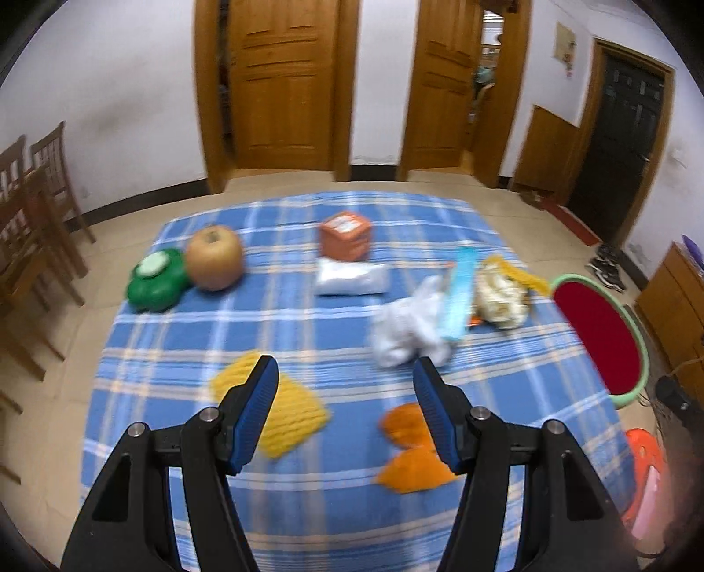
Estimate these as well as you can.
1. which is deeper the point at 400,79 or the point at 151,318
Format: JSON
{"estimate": "point at 400,79"}
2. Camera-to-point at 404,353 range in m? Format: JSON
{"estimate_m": 0.20}
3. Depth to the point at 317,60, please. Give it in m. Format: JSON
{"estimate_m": 1.29}
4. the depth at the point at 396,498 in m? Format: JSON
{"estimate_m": 0.14}
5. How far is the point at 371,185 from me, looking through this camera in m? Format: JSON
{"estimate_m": 1.77}
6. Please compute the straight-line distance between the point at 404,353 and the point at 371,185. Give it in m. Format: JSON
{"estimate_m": 1.76}
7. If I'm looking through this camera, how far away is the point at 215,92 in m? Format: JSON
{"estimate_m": 1.23}
